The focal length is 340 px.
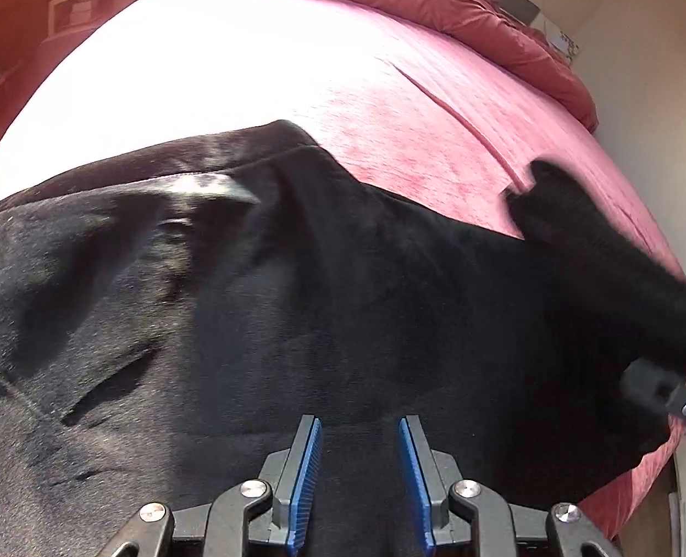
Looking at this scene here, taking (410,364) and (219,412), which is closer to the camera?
(219,412)

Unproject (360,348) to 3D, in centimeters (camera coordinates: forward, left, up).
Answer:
(16.1, -0.9, -3.4)

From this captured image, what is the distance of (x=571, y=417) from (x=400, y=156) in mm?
243

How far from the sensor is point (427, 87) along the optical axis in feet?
1.370

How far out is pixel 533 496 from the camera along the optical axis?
0.153m

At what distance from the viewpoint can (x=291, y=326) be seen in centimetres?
15.3

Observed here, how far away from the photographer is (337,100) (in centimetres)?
30.0

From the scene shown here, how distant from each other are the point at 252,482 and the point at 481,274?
0.198 meters

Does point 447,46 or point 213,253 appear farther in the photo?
point 447,46

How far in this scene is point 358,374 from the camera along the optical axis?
154mm

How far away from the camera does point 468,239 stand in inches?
9.15

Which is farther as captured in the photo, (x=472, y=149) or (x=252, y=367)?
(x=472, y=149)

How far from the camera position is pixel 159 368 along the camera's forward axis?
0.125 m

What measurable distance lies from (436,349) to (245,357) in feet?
0.332

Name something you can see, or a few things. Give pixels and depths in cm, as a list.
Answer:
- pants (311, 307): 16.2 cm
- pink bed sheet (421, 132): 31.8 cm

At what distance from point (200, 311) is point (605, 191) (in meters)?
0.767

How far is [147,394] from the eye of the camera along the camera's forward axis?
0.385 ft

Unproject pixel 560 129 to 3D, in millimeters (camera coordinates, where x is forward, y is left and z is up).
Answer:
(691, -546, 414)
